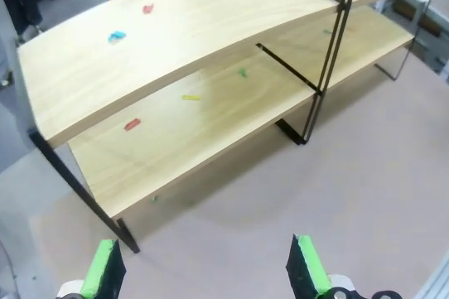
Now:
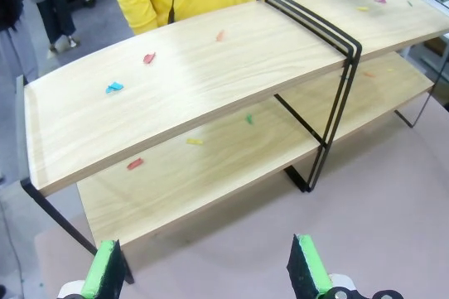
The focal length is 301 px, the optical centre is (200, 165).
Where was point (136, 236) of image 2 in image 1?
[142, 196]
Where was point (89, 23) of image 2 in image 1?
[55, 12]
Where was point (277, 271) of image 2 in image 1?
[283, 223]
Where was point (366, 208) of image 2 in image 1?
[361, 156]
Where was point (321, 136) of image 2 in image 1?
[316, 84]
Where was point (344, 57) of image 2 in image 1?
[337, 3]
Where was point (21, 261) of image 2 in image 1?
[11, 256]
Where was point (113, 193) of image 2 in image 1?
[112, 156]
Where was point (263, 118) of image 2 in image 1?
[257, 71]
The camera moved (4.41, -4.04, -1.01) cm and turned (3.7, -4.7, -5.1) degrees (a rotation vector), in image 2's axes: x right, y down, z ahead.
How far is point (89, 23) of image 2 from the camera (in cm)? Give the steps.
Same point in image 1: (55, 12)
Lens distortion: too large to triangulate
Depth by eye ≈ 312.3 cm
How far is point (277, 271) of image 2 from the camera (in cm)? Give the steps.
Same point in image 1: (283, 223)
Lens distortion: too large to triangulate
Depth by eye ≈ 52.8 cm
